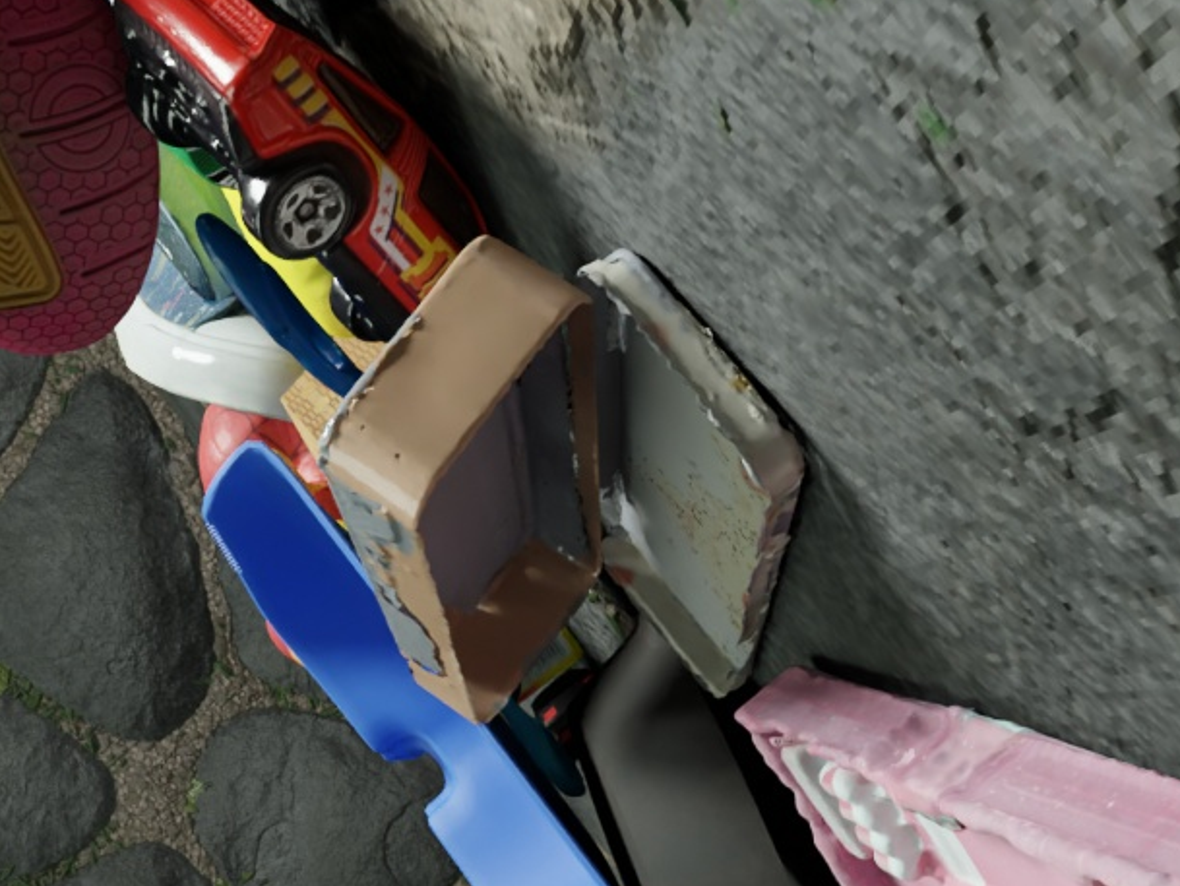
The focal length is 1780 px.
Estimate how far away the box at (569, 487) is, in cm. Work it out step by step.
Opposite edges: (318, 454), (804, 454)
Real size ≈ 13.9 cm
Size in pixels = 804 - 318 = 486 px
Depth = focal length * real size / size in pixels = 1780 * 13.9 / 486 = 50.9 cm
